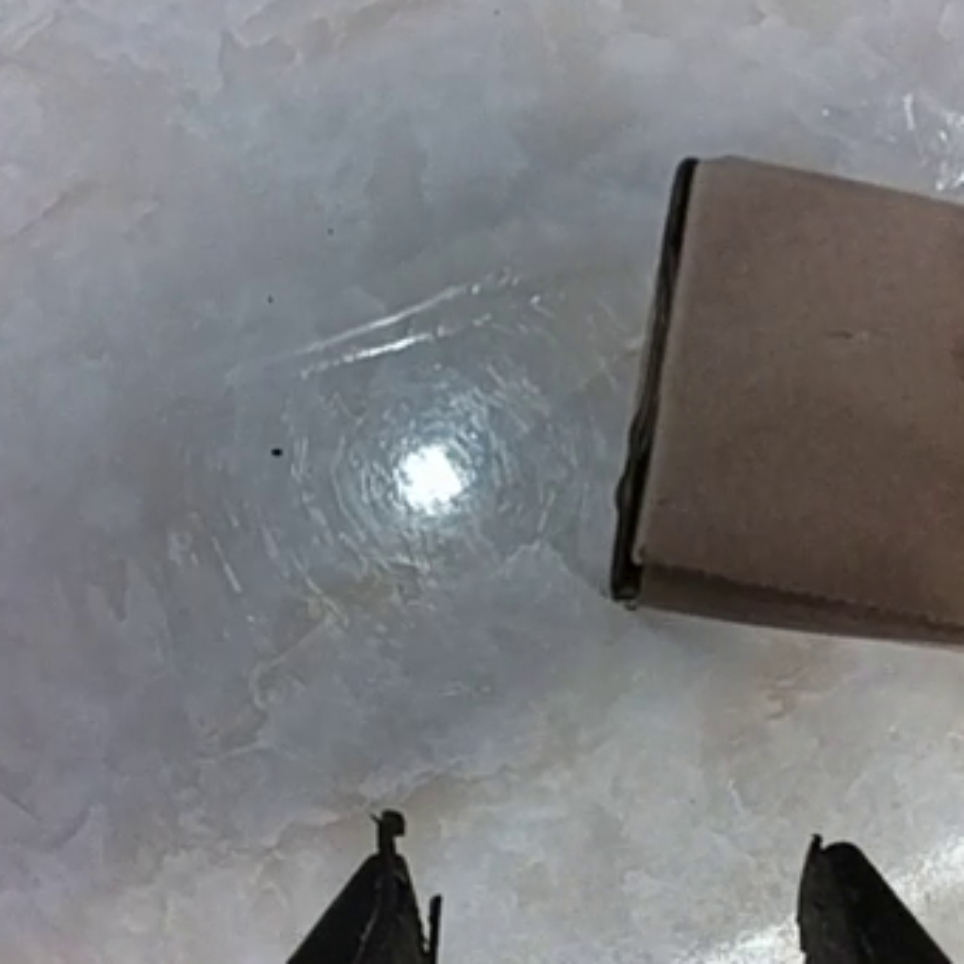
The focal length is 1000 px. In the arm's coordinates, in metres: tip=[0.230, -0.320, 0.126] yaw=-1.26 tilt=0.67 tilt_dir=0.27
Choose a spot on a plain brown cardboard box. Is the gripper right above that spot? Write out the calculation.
Plain brown cardboard box: at (880, 425)
Spot straight below the gripper: (592, 745)
Error right in the image ~ 0.033 m
Error up in the image ~ 0.049 m
Image right, in the arm's axes = (cos(yaw), sin(yaw)) = (cos(-1.26), sin(-1.26)) = (0.306, -0.952)
Image up, in the arm's axes = (-sin(yaw), cos(yaw)) = (0.952, 0.306)
Move = error right * image right + error up * image up = 0.033 * (0.306, -0.952) + 0.049 * (0.952, 0.306) = (0.057, -0.016) m
Target = tip + move = (0.230, -0.320) + (0.057, -0.016) = (0.287, -0.336) m
Length of the move = sqrt(0.057**2 + (-0.016)**2) = 0.059 m
Lined up (within 0.02 m)? 0.059 >= 0.02, so no
